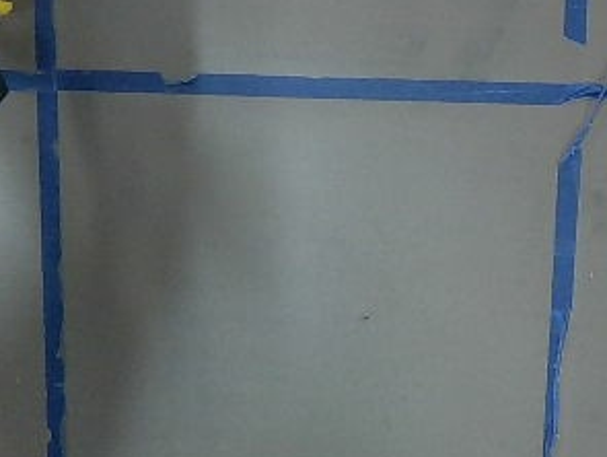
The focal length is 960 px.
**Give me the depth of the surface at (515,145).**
about 16.6 in

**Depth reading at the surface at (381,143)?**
about 17.1 in

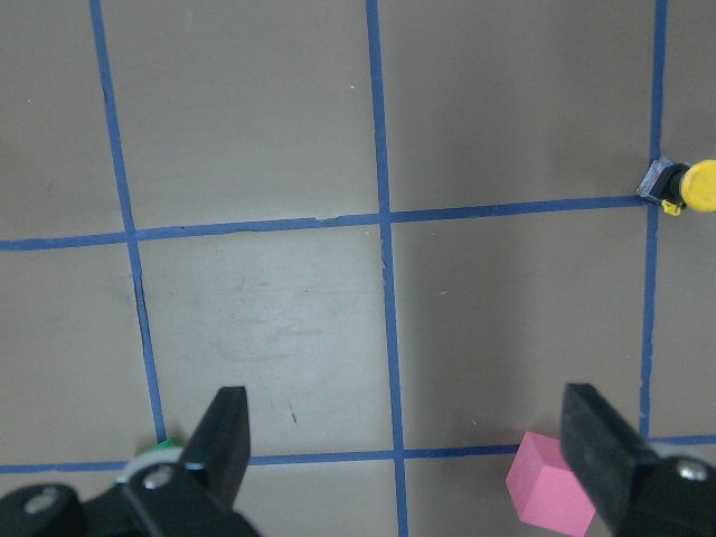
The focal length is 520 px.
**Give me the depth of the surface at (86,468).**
about 21.0 in

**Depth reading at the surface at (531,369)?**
about 19.6 in

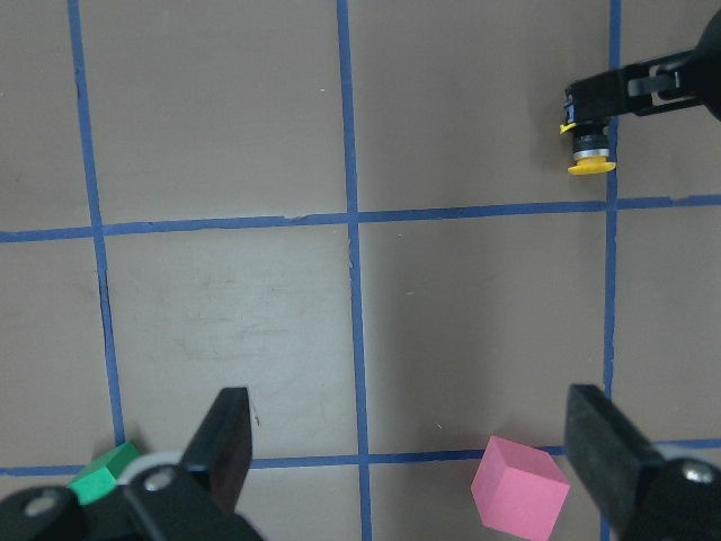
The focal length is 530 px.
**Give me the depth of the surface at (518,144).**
about 18.7 in

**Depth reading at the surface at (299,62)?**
about 18.4 in

